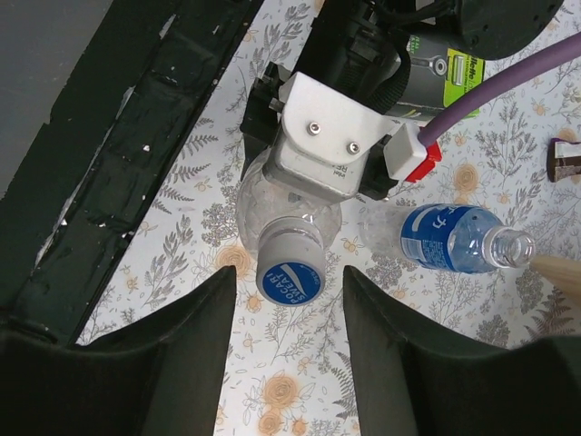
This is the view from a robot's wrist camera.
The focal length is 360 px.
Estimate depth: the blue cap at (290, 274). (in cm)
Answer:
15 cm.
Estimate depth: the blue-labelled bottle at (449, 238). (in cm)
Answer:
29 cm.
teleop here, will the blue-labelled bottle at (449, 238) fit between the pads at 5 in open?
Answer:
Yes.
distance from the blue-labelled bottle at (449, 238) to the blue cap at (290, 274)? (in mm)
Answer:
189 mm.
